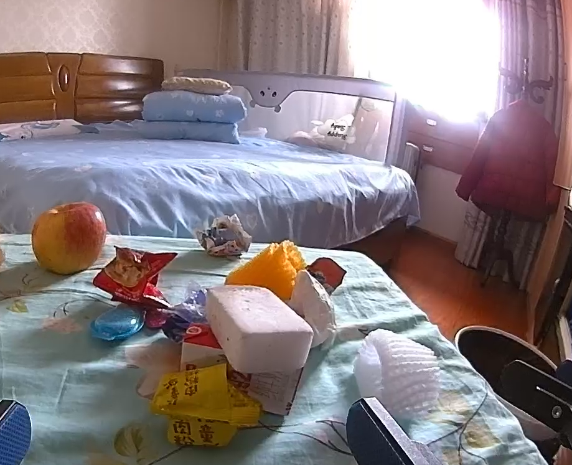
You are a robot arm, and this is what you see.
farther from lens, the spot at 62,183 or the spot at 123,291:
the spot at 62,183
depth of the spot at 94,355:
27.2 cm
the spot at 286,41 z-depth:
300.9 cm
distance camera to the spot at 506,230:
226.4 cm
